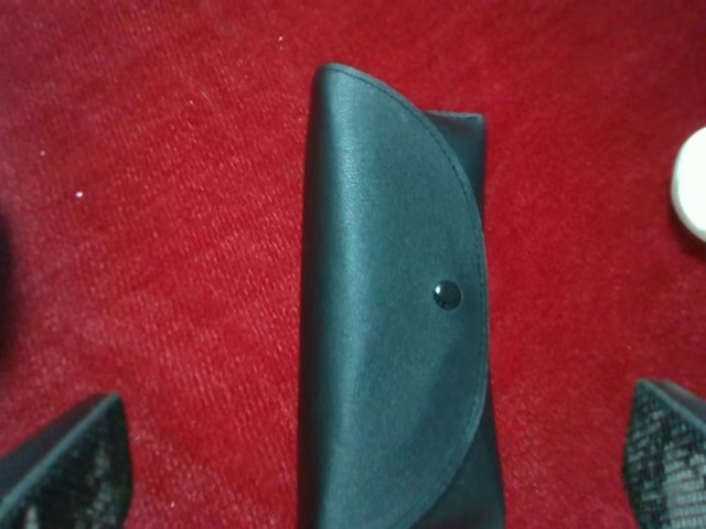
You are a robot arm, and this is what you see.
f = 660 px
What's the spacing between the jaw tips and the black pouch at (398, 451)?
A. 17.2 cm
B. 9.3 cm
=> B
